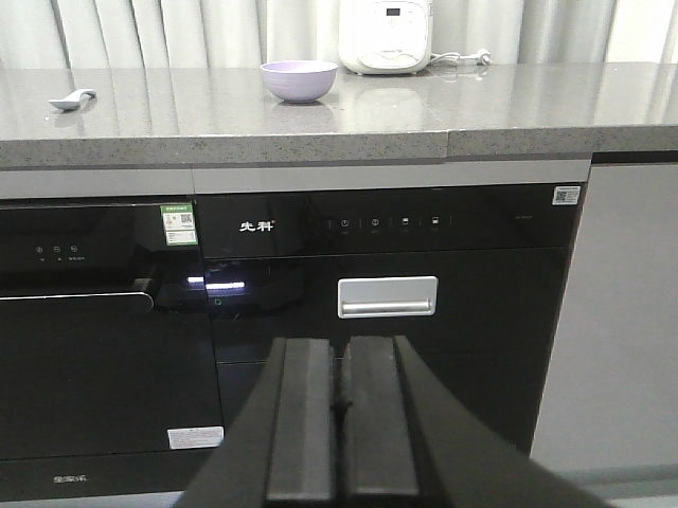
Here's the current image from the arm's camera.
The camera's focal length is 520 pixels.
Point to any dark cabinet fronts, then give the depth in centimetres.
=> (381, 275), 85.2 cm
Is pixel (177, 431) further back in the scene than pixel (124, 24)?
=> No.
